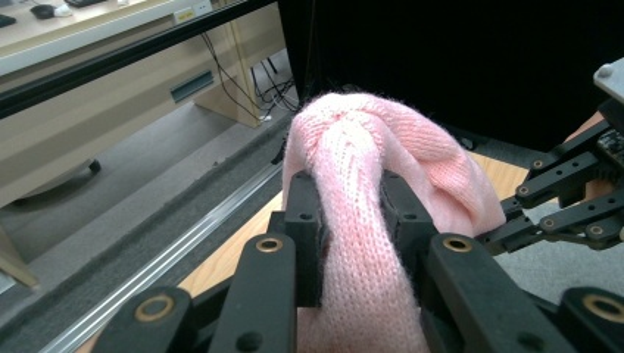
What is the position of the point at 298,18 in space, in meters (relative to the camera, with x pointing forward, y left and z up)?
(1.299, 0.059, 0.647)

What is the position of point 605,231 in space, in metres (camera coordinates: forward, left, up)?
(0.182, -0.168, -0.032)

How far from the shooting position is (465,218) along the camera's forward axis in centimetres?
17.6

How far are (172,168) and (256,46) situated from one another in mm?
733

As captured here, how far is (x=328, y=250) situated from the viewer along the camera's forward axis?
0.082 meters

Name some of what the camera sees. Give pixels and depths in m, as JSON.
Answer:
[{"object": "bunched pink knit", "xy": [353, 221], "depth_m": 0.082}]

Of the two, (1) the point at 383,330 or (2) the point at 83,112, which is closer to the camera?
(1) the point at 383,330

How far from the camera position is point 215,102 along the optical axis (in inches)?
72.67

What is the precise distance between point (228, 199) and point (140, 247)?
1.256 feet

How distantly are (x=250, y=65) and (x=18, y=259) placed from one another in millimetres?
1247

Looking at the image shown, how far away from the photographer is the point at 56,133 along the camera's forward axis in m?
1.052

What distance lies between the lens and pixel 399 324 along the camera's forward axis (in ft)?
0.241

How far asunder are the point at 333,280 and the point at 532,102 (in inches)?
51.78

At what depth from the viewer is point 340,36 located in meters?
1.463

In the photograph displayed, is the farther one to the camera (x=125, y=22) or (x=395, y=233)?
(x=125, y=22)

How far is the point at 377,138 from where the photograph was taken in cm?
10.5

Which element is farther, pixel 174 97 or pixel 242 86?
pixel 242 86

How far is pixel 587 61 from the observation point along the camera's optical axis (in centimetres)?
94.0
